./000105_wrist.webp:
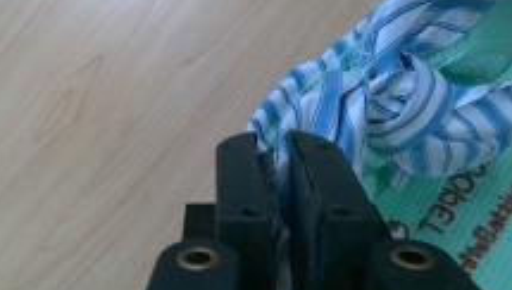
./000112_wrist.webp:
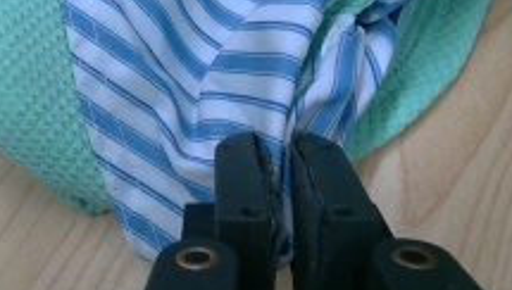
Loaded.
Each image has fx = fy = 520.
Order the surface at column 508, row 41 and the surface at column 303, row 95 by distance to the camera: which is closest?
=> The surface at column 303, row 95.
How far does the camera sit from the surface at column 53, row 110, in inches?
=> Approximately 4.7 in.
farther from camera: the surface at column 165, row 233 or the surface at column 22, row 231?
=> The surface at column 22, row 231.
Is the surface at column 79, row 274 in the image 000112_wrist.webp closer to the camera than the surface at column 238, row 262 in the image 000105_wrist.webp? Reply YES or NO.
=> NO.
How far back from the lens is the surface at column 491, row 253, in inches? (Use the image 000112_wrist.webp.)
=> Approximately 4.6 in.
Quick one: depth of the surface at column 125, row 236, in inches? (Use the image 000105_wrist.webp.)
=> Approximately 9.0 in.
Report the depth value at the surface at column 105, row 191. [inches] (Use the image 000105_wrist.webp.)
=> Approximately 9.5 in.
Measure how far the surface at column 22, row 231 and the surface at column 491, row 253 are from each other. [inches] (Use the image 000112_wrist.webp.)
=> Approximately 4.4 in.
